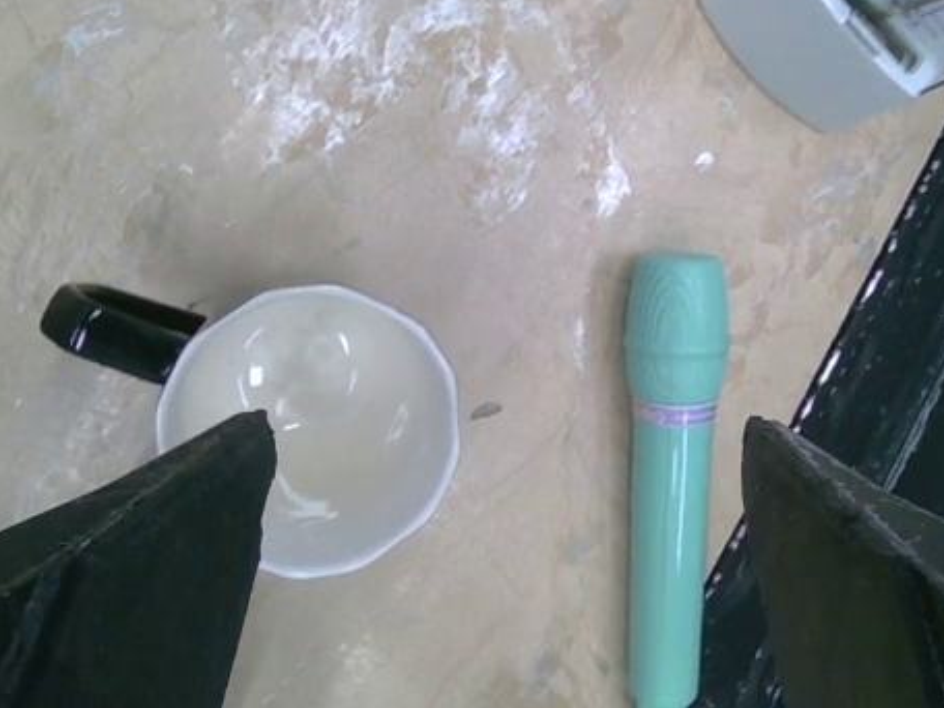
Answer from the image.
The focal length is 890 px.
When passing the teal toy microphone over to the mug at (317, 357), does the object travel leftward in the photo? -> yes
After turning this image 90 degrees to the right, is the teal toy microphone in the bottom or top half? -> bottom
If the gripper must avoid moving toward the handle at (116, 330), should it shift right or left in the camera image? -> right
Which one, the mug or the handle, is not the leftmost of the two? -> the mug
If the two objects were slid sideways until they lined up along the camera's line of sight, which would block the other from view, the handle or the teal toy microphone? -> the handle
